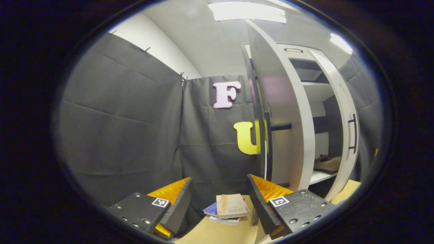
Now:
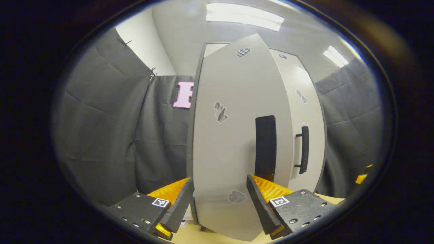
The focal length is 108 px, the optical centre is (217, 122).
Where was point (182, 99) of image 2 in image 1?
[221, 99]
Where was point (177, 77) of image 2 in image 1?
[210, 79]
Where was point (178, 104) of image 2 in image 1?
[219, 105]
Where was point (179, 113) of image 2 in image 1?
[222, 113]
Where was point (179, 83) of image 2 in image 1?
[214, 84]
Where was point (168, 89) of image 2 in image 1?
[204, 91]
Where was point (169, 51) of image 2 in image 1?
[188, 54]
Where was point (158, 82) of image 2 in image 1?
[192, 85]
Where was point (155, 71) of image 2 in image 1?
[184, 75]
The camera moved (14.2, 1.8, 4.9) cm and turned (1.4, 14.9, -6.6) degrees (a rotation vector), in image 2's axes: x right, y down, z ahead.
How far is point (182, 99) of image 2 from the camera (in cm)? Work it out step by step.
Same point in image 1: (221, 99)
Lens distortion: too large to triangulate
Depth ≈ 101.6 cm
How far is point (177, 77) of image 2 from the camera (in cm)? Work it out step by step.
Same point in image 1: (210, 79)
Lens distortion: too large to triangulate
Depth ≈ 108.3 cm
